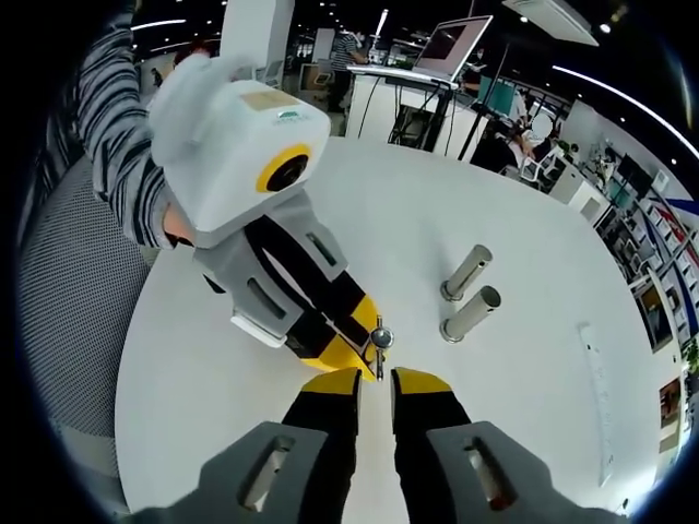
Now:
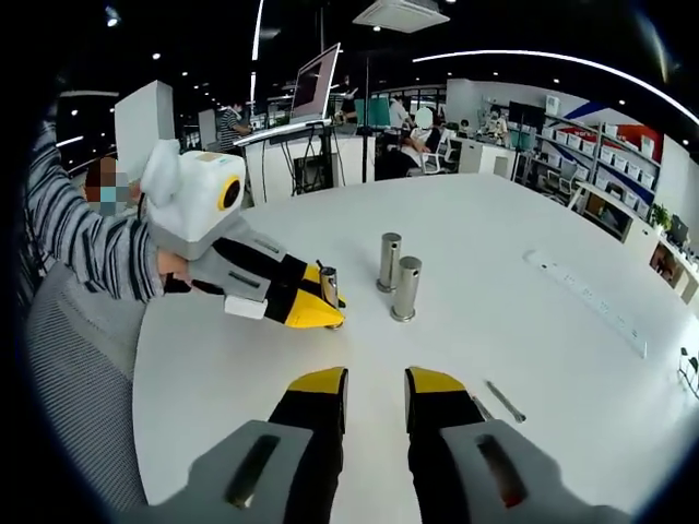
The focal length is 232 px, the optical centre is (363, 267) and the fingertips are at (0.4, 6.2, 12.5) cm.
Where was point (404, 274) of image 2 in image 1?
[479, 304]
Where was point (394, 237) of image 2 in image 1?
[486, 254]
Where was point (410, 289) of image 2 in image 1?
[474, 319]
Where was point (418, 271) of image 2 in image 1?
[493, 309]
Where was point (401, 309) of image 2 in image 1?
[453, 328]
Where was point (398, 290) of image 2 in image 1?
[463, 310]
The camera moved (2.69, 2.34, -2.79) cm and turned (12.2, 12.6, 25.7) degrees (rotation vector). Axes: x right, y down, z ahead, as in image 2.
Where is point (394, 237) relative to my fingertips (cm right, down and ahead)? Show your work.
Same point in image 1: (486, 254)
Lens distortion: too large to triangulate
Estimated depth ≈ 23.0 cm
Right of the camera = (x - centre x) * depth / focal length = (394 - 363) * 23.0 / 232 = 3.1 cm
Down from the camera = (y - centre y) * depth / focal length = (237 - 267) * 23.0 / 232 = -3.0 cm
From the fingertips = (right, down, depth) - fingertips = (3.1, -3.0, 23.0) - (0.4, 6.2, 12.5) = (2.7, -9.2, 10.5) cm
Between the fingers? no
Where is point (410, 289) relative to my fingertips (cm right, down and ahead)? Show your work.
Same point in image 1: (474, 319)
Lens distortion: small
Without the rotation = (474, 319) rotated by (-12.2, -12.6, -25.7) degrees = (443, 324)
Disparity in y = 324 - 289 = 35 px
Pixels from centre = 324 - 267 = 57 px
Depth = (focal length * move down - pixels from centre * move ahead) / disparity = (232 * 2.34 - 57 * (-2.79)) / 35 = (542.88 - (-159.03)) / 35 = 701.91 / 35 = 20.1 cm
Right of the camera = (x - centre x) * depth / focal length = (410 - 363) * 20.1 / 232 = 4.1 cm
Down from the camera = (y - centre y) * depth / focal length = (289 - 267) * 20.1 / 232 = 1.9 cm
From the fingertips = (right, down, depth) - fingertips = (4.1, 1.9, 20.1) - (0.4, 6.2, 12.5) = (3.7, -4.3, 7.6) cm
Between the fingers? no
